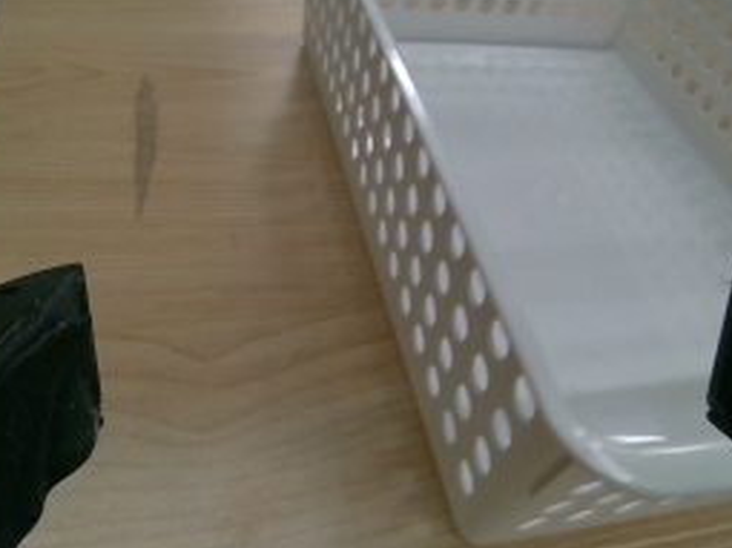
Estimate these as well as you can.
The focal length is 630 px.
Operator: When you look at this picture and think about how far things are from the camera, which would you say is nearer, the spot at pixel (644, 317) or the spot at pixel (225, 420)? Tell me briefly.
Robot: Looks like the spot at pixel (225, 420).
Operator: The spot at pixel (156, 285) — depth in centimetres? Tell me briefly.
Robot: Approximately 21.7cm.
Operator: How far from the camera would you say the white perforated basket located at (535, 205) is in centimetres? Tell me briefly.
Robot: 27.9cm.
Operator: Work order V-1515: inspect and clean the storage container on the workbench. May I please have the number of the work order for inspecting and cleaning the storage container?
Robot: The work order number is V-1515.
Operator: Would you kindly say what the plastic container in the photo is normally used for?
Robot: Storing and organising small items.
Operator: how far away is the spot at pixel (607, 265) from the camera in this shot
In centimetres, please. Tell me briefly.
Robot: Maybe 26.3cm.
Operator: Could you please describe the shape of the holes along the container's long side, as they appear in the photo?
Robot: Oval.
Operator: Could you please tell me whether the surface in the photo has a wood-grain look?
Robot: Yes, it does.
